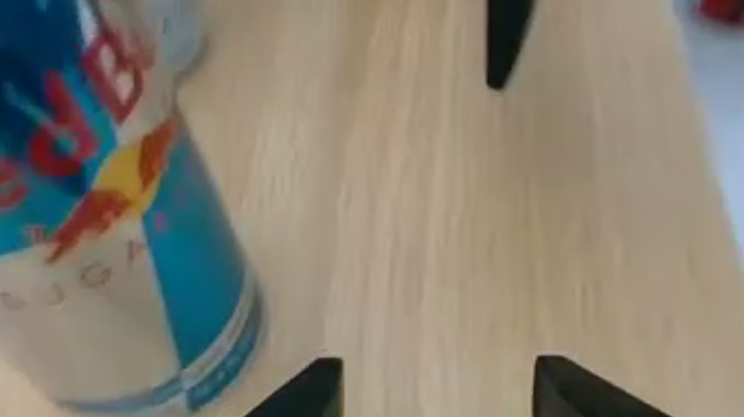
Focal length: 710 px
Give me the in-plane correction for aiming the gripper at the blue Red Bull can at pixel (36, 189).

The move is 0.055 meters left and 0.032 meters up.

